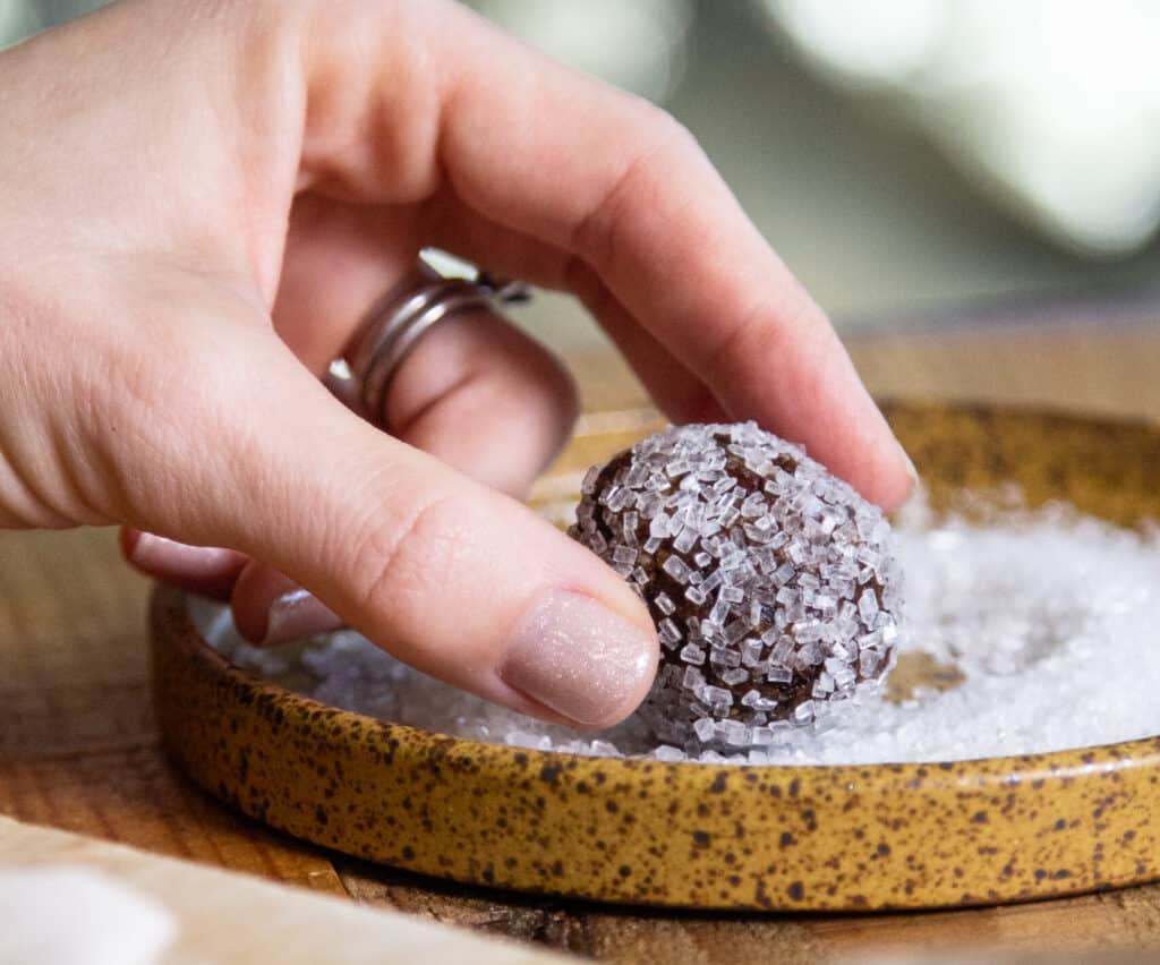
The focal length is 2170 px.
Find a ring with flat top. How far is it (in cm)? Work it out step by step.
Position in the image: (417, 323)
Opposite edges: (351, 376), (495, 276)
Size in the image = √((495 - 351)² + (376 - 276)²) = 175 px
Real size ≈ 2.0 cm
Depth = focal length × real size / size in the image = 2170 × 2.0 / 175 = 24.8 cm
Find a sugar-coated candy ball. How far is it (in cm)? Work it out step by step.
Position in the image: (745, 580)
Opposite edges: (650, 436), (827, 708)
Size in the image = √((827 - 650)² + (708 - 436)²) = 325 px
Real size ≈ 2.8 cm
Depth = focal length × real size / size in the image = 2170 × 2.8 / 325 = 18.7 cm
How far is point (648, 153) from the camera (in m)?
0.23
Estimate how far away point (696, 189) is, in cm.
22.9
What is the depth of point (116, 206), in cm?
18.4
